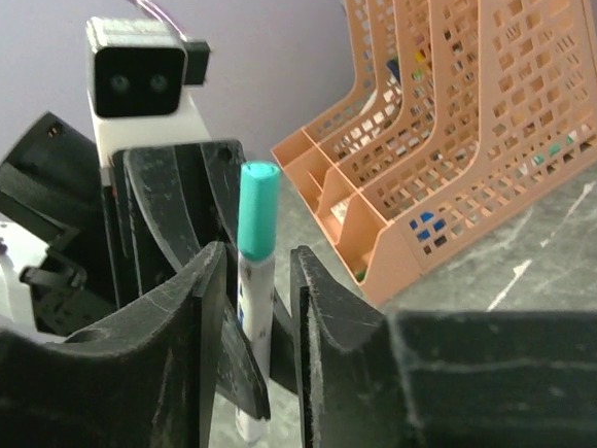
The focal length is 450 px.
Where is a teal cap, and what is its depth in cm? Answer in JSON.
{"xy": [260, 172], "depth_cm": 14.0}
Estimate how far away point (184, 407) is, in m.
0.09
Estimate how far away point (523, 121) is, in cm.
44.4
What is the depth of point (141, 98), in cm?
21.7
